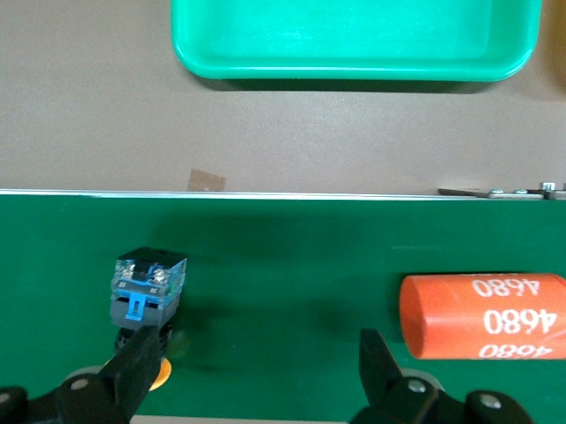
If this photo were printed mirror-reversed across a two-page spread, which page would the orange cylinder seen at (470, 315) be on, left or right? left
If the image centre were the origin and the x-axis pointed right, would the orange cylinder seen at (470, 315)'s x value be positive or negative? positive
